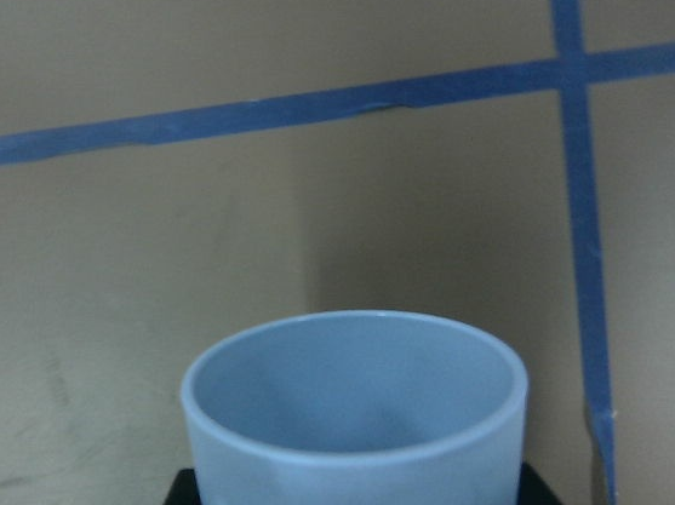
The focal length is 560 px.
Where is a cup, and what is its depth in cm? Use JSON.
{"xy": [358, 434], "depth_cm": 16.9}
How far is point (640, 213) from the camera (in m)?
0.197
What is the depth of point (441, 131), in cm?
19.1
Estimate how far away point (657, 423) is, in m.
0.209
